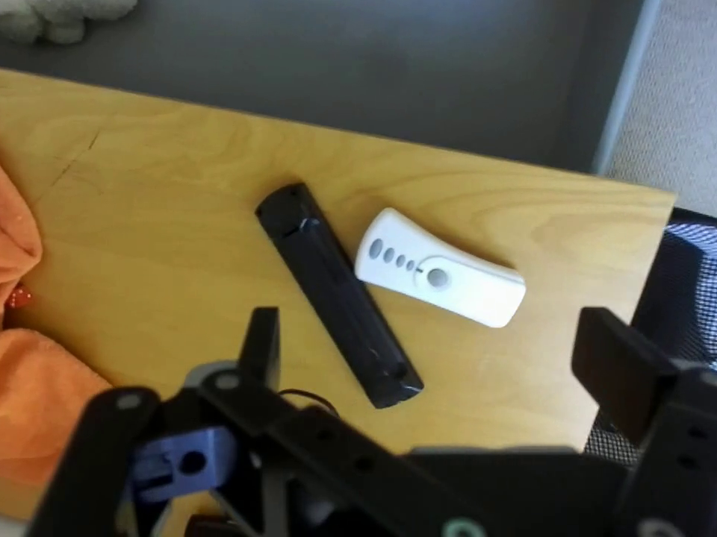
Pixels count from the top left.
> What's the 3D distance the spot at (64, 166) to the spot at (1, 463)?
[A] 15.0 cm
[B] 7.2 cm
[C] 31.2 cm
C
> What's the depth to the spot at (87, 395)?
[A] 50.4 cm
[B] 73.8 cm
A
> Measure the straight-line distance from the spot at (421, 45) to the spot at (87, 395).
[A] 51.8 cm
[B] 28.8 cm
A
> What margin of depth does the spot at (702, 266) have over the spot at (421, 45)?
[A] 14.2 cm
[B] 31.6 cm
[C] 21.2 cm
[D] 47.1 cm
C
